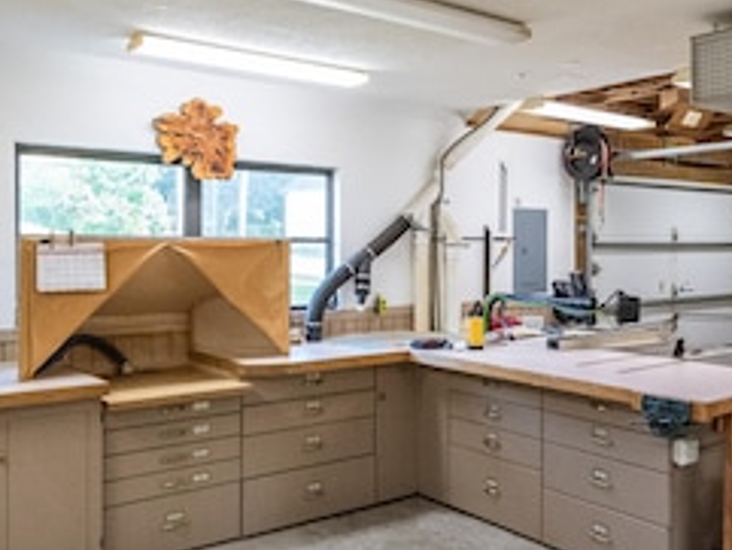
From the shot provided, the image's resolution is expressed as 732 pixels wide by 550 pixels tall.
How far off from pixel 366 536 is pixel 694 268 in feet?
18.4

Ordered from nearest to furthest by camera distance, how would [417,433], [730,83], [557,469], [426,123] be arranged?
[730,83] < [557,469] < [417,433] < [426,123]

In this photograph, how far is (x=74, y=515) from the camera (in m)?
3.98

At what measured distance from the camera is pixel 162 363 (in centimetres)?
496

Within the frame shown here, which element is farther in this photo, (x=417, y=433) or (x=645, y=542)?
(x=417, y=433)

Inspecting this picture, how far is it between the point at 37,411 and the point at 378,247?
247 centimetres

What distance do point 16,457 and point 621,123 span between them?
484 centimetres

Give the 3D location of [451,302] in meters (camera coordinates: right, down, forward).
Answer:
(0.69, 0.20, 6.01)

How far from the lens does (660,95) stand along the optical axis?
578 centimetres

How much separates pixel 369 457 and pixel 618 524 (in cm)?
166

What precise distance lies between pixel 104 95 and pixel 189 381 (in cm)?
174

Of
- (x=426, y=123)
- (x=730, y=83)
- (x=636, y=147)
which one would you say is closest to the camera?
(x=730, y=83)

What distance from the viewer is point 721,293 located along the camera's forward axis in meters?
8.68

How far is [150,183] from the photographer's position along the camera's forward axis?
516cm

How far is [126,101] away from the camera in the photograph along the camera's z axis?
4.97 m

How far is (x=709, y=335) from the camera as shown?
336 inches

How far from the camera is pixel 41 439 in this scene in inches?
153

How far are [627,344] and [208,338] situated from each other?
2564 mm

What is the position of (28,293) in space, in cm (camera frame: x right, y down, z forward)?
(-147, 8, 398)

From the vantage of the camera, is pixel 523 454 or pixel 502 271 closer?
pixel 523 454

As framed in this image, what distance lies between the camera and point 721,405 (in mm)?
3045

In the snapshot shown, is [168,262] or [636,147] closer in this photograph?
[168,262]

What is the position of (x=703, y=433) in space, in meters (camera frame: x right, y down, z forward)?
(1.54, 0.72, 3.40)
